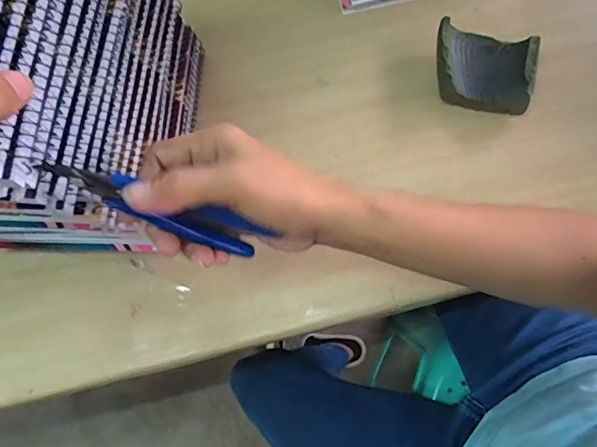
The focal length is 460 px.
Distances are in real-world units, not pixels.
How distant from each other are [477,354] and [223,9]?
487mm

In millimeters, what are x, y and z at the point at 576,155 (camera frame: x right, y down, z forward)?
(257, -63, 390)

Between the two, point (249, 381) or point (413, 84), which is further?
point (249, 381)

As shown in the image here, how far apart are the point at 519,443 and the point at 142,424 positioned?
3.709 feet

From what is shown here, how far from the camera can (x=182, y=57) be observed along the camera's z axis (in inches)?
16.17

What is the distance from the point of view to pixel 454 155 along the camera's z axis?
0.403 metres

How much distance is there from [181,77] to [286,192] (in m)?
0.220

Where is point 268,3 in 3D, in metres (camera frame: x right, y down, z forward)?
(-0.029, -0.236, 0.496)

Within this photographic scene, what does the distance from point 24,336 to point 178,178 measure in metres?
0.278

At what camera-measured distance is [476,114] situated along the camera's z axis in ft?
1.337

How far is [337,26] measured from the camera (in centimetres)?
45.9

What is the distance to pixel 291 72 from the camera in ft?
1.495

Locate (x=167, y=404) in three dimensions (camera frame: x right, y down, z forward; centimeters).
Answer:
(-33.7, 47.8, 126.3)

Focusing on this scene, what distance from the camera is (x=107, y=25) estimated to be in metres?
0.298

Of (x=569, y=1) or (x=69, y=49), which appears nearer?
(x=69, y=49)

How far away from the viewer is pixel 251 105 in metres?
0.448

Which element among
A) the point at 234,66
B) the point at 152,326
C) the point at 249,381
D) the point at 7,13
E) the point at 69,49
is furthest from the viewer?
the point at 249,381

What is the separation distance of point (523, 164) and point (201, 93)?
1.021 ft

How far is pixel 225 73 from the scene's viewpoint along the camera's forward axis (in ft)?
1.515

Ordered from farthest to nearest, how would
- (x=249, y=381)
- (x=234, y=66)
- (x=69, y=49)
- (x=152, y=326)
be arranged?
(x=249, y=381), (x=234, y=66), (x=152, y=326), (x=69, y=49)

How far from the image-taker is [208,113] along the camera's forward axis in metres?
0.444

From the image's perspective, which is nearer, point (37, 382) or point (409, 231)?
point (409, 231)

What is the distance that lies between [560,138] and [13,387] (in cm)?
51.7
